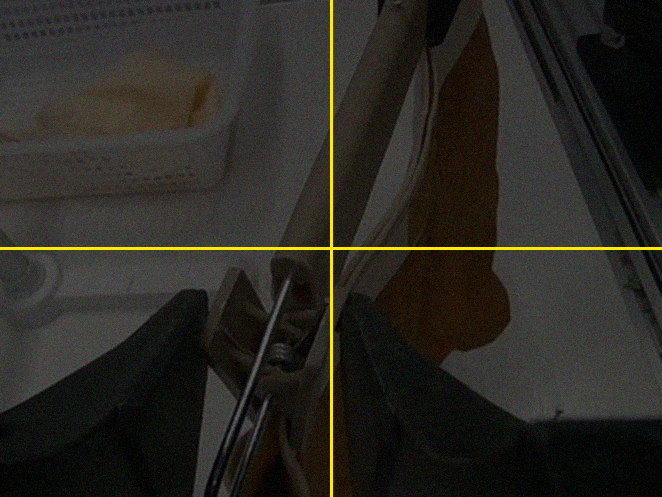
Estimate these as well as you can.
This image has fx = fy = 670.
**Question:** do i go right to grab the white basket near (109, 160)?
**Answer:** No.

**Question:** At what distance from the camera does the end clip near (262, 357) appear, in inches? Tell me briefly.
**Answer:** Somewhere near 5.6 inches.

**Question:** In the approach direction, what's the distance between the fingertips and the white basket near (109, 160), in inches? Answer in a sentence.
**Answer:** I'd say 12.2 inches.

